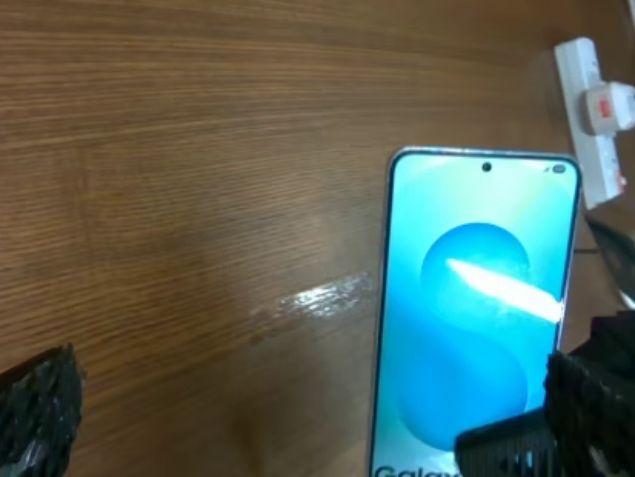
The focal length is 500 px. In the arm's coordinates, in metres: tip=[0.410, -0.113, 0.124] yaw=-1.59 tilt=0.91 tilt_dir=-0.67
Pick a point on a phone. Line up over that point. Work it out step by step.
Phone: pixel (480, 202)
Where the gripper would land: (106, 340)
Gap right in the picture ≈ 0.061 m
Gap up in the picture ≈ 0.043 m
Picture right, in the arm's axes = (cos(yaw), sin(yaw)) = (cos(-1.59), sin(-1.59)) = (-0.019, -1.000)
Picture up, in the arm's axes = (-sin(yaw), cos(yaw)) = (1.000, -0.019)
Move = gap right × picture right + gap up × picture up = 0.061 × (-0.019, -1.000) + 0.043 × (1.000, -0.019) = (0.042, -0.062) m
Goal = tip + move = (0.410, -0.113) + (0.042, -0.062) = (0.452, -0.175) m
Length of the move = √(0.042² + (-0.062)²) = 0.075 m
Lined up already (within 0.02 m)? 0.075 ≥ 0.02, so no
